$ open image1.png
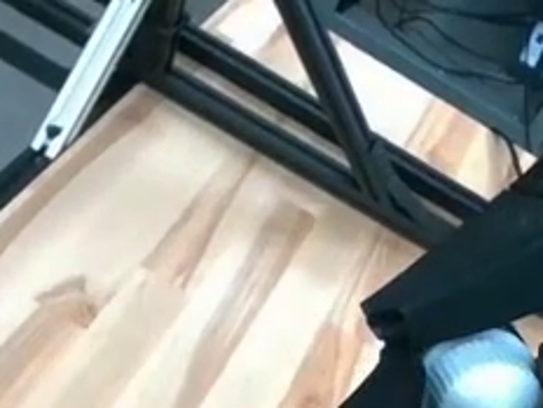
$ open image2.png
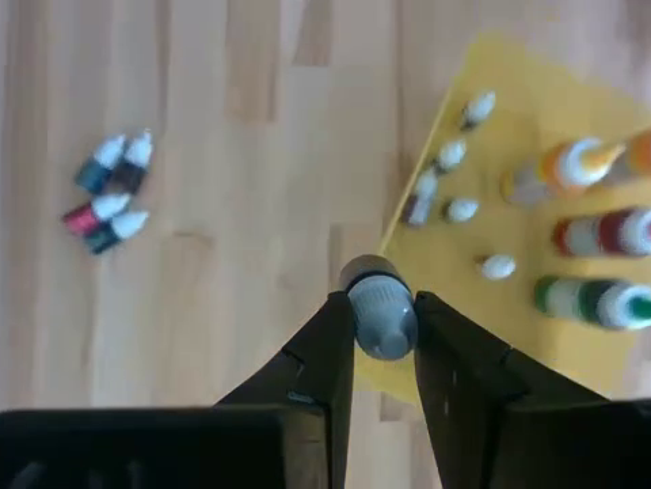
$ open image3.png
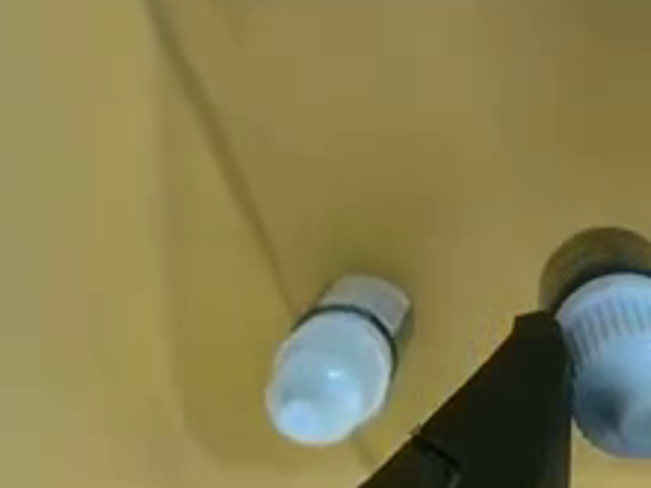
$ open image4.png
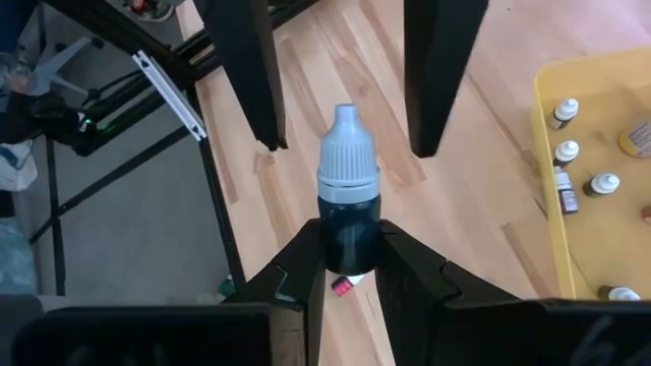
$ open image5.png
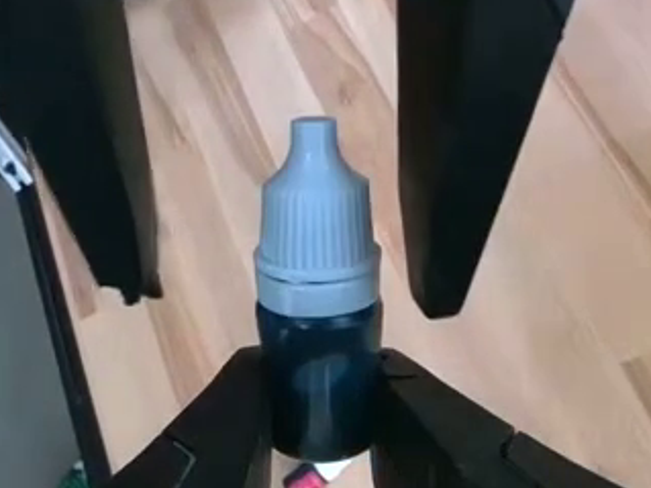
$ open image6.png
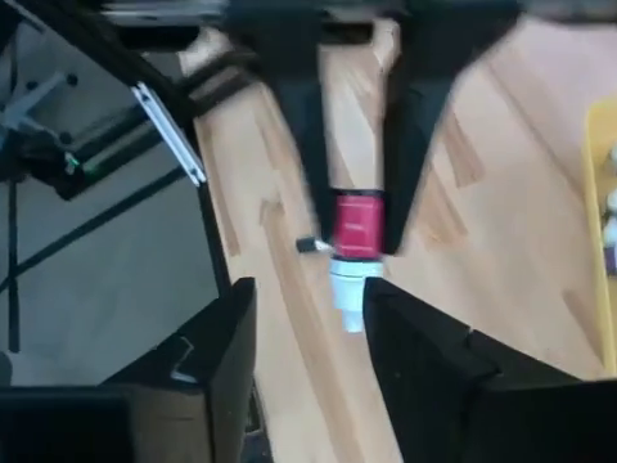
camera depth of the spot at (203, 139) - 61.2cm
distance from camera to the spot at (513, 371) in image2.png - 6.7cm
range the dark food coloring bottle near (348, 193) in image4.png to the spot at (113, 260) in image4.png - 200.3cm
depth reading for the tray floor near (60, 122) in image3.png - 19.2cm
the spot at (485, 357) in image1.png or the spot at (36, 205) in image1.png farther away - the spot at (36, 205) in image1.png
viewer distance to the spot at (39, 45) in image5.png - 6.7cm
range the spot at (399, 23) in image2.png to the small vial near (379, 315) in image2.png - 33.3cm
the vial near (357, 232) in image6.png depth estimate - 13.0cm
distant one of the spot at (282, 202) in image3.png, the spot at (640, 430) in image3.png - the spot at (282, 202) in image3.png
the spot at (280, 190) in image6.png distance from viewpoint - 53.1cm
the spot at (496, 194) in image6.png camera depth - 42.8cm
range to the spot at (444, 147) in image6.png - 46.4cm
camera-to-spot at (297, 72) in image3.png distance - 18.0cm
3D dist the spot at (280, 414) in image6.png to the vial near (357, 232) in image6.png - 37.8cm
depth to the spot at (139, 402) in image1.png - 50.7cm
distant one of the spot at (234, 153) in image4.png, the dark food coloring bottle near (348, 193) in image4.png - the spot at (234, 153) in image4.png
